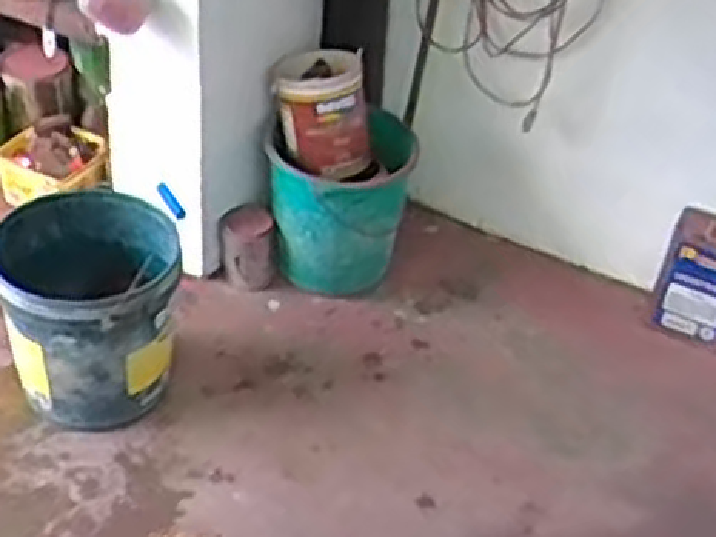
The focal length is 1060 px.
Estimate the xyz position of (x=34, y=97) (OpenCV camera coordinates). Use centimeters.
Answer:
(-74.8, -39.4, 248.2)

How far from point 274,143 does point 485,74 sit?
51.6cm

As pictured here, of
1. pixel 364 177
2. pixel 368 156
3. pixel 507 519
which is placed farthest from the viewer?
pixel 368 156

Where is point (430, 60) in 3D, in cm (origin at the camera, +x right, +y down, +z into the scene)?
(16.2, -46.3, 240.2)

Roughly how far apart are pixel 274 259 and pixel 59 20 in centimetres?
63.5

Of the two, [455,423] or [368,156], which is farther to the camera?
[368,156]

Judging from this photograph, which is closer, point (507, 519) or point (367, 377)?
point (507, 519)

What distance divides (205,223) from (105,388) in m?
0.492

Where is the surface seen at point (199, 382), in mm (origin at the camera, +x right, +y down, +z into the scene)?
(-306, 220, 2039)

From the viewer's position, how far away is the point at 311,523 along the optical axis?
1.779 meters

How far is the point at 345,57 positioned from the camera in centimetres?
219.6

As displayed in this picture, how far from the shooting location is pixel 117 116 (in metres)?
2.076

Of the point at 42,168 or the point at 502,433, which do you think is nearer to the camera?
the point at 502,433

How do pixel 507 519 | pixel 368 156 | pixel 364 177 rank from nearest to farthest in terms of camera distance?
pixel 507 519 < pixel 364 177 < pixel 368 156

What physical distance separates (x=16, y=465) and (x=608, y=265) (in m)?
1.629

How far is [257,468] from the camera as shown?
182.6 centimetres

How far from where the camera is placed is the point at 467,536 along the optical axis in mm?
1792

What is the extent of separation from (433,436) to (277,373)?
0.323 m

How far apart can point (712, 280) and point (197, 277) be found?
106.2 centimetres

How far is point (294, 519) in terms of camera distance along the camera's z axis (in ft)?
5.839

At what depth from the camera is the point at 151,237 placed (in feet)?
6.301

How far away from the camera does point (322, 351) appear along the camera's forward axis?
2127mm

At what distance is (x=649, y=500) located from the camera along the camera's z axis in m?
1.857
